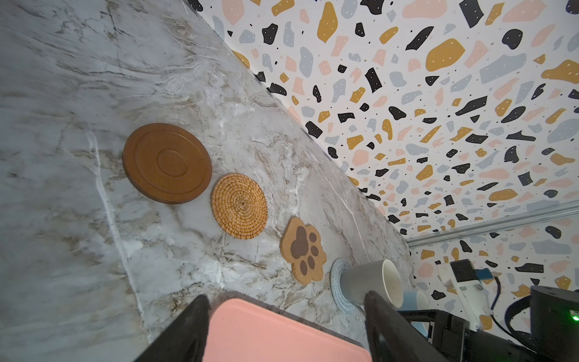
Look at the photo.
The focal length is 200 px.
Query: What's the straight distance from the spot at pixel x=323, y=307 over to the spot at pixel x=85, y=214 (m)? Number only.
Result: 0.387
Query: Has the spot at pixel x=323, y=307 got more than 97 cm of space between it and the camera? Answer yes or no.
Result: no
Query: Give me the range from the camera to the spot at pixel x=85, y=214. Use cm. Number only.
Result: 21.0
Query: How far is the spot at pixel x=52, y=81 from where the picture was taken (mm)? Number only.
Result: 228
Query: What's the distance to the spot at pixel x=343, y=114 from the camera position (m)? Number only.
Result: 0.562
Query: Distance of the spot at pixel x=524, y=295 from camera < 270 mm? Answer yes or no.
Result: no
